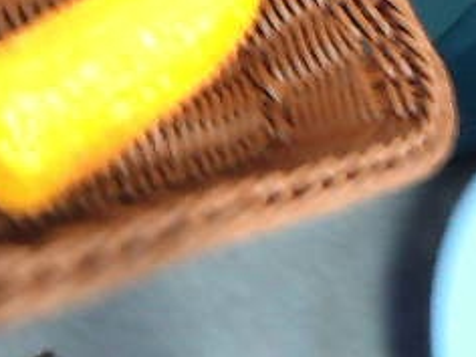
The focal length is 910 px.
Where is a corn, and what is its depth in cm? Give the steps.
Pixel: (41, 105)
Edges: (52, 11), (141, 134)
Size in the image = sqrt((141 - 52)^2 + (134 - 11)^2) = 152 px
Actual size ≈ 4.3 cm
Depth = focal length * actual size / size in the image = 910 * 4.3 / 152 = 25.7 cm
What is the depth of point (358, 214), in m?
0.349
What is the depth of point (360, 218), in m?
0.348
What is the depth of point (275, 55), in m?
0.338
